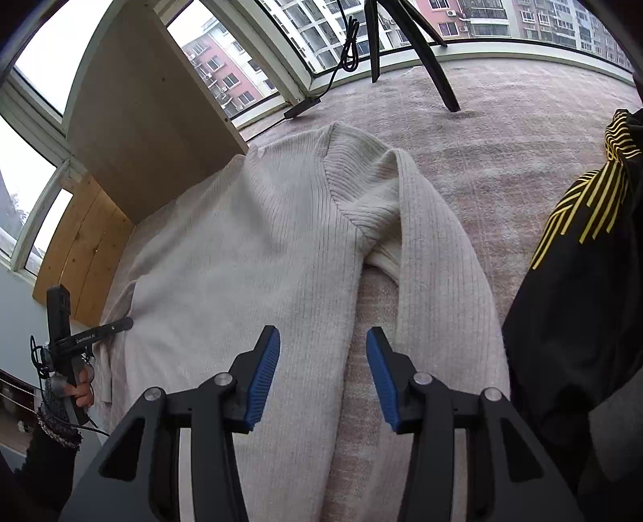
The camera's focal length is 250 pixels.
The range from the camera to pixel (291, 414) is 14.1 cm.
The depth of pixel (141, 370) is 24.8 cm.
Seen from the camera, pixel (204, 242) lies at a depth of 27.9 cm.
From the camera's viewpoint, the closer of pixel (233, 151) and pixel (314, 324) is pixel (314, 324).
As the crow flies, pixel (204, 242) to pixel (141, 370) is 20.0 cm.
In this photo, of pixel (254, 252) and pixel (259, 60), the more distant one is pixel (259, 60).
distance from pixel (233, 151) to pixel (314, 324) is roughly 32.4 cm
